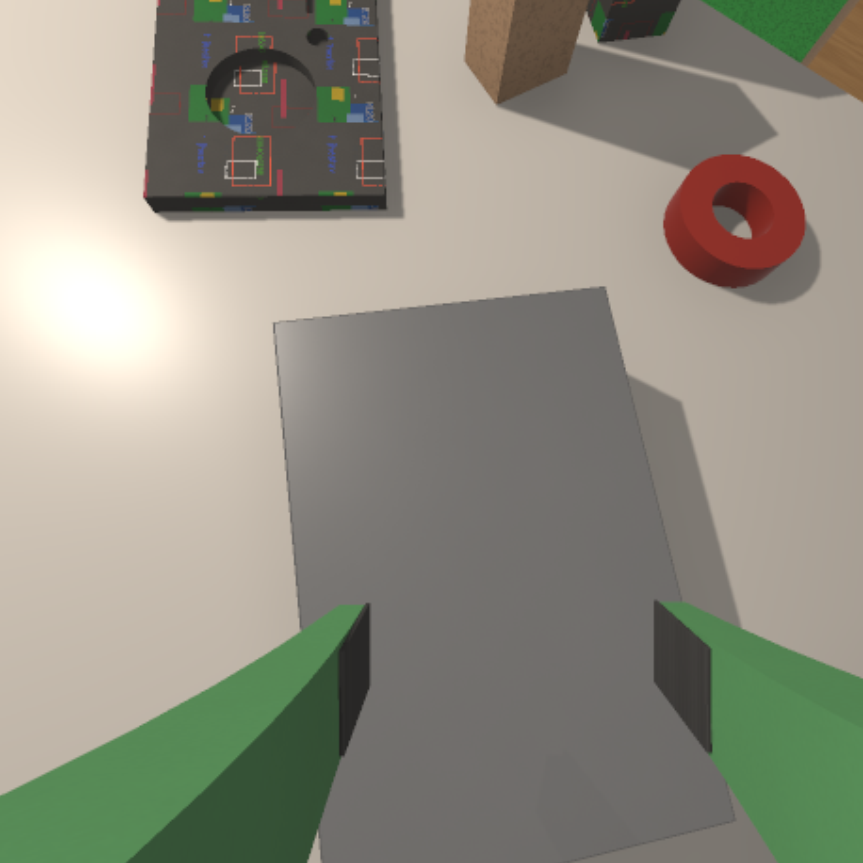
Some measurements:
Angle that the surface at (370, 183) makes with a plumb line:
89°
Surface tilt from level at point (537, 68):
90°
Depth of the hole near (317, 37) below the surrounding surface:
6 mm
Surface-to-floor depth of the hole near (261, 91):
8 mm
